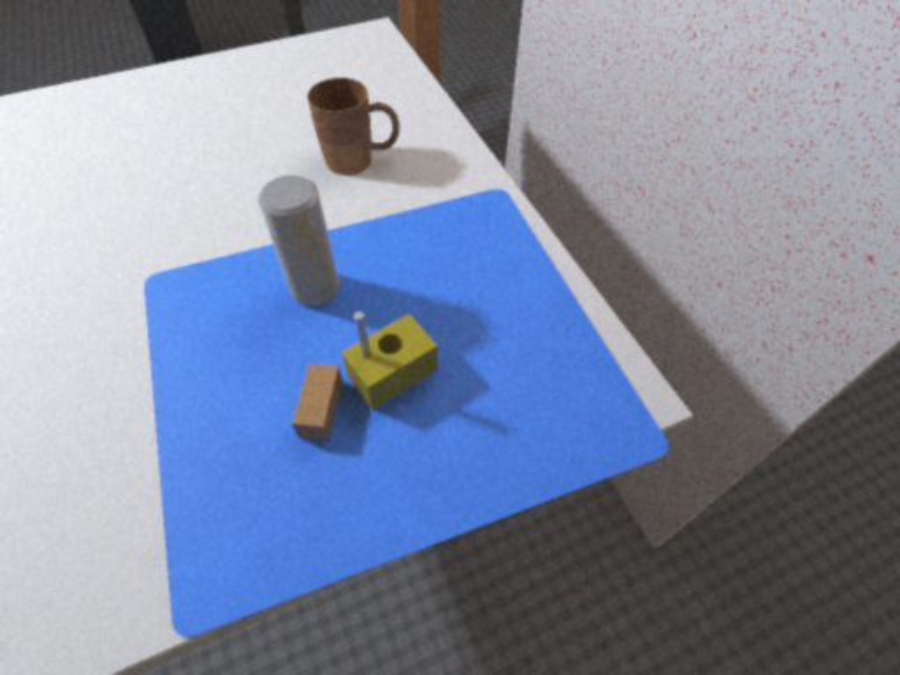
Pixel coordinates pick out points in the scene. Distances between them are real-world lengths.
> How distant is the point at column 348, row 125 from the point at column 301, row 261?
0.21 metres
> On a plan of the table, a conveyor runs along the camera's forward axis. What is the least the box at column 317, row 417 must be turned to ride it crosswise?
84 degrees
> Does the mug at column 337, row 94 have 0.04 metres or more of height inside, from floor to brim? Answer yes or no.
Yes
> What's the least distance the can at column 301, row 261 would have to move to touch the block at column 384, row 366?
0.09 metres
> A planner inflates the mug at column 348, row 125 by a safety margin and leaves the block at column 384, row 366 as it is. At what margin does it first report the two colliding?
0.26 metres
